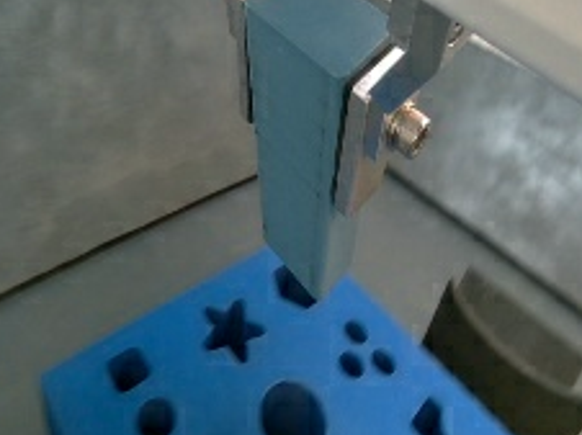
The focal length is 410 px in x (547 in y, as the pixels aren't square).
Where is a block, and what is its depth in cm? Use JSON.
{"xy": [245, 410], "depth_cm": 24.9}
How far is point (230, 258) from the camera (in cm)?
41.3
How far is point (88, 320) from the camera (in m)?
0.328
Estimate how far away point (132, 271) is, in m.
0.373
